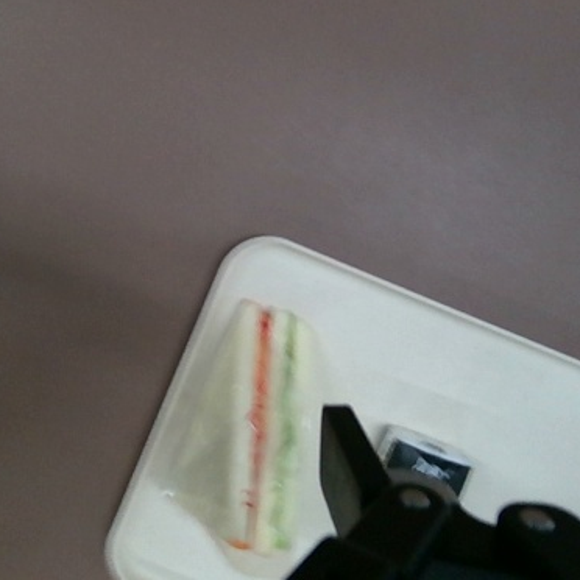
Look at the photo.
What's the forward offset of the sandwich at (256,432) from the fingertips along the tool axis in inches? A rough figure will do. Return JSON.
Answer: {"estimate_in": 9}
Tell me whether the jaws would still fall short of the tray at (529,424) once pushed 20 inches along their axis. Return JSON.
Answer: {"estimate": false}
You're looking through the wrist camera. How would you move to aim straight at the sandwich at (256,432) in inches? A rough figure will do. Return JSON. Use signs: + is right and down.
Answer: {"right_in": 1, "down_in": 5}
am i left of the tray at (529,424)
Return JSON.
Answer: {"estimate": true}
